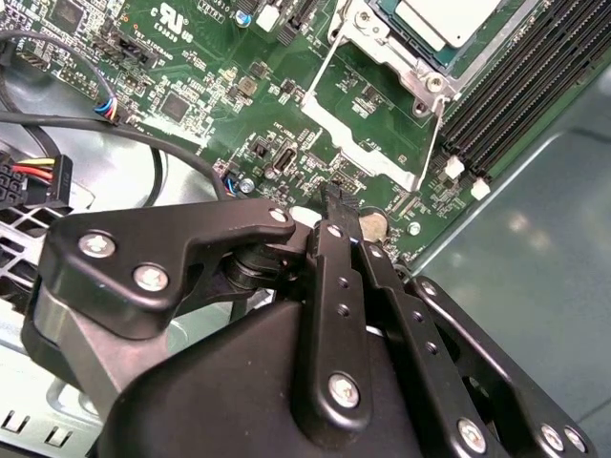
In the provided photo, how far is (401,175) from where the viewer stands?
0.688 feet

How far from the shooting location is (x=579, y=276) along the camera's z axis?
0.493 ft

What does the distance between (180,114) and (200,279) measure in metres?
0.118

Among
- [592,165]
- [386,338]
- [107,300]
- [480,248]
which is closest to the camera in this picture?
[107,300]

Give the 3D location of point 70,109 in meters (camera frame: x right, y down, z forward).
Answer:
(-0.123, -0.061, 0.197)

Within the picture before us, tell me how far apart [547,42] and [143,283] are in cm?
21.1

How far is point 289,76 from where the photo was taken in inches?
7.25

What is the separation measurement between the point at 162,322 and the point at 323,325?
0.103 ft

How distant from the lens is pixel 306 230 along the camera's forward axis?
0.134m

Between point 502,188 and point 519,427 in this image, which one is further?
point 502,188

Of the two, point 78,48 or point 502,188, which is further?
point 502,188

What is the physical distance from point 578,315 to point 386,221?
0.099 meters

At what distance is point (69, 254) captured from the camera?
67mm

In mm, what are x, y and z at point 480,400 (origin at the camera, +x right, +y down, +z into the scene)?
(48, 47, 101)

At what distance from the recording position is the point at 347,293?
0.095m

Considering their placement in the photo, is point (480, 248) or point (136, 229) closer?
point (136, 229)

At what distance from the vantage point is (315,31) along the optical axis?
0.577 feet

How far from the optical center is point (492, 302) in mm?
177

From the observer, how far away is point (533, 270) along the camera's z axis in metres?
0.167

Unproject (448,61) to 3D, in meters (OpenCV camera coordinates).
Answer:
(0.069, -0.078, 0.179)

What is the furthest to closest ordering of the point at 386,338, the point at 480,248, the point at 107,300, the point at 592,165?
the point at 480,248 → the point at 592,165 → the point at 386,338 → the point at 107,300

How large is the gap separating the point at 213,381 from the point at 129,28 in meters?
0.172

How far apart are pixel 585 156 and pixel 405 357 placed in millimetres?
154
